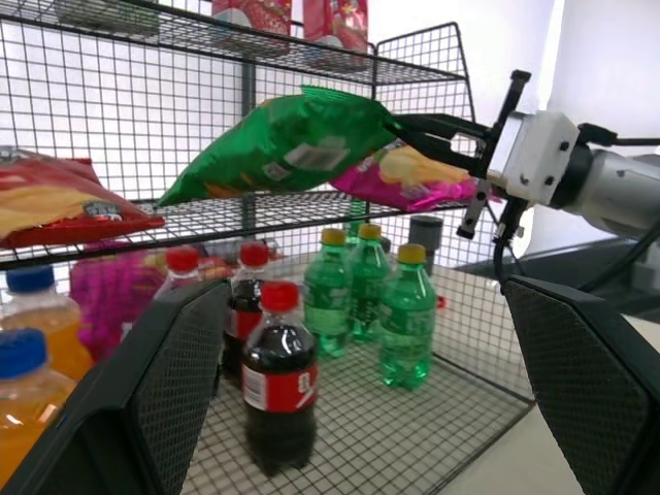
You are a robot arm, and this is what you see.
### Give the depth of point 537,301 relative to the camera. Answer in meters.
Estimated at 0.088 m.

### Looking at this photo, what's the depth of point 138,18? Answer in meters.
Looks like 0.309 m.

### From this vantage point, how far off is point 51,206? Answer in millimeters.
I'd estimate 197 mm.

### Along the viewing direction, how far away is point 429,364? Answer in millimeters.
Roughly 443 mm.

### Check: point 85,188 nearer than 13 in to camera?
yep

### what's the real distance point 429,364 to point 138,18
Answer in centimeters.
My estimate is 42.0 cm.

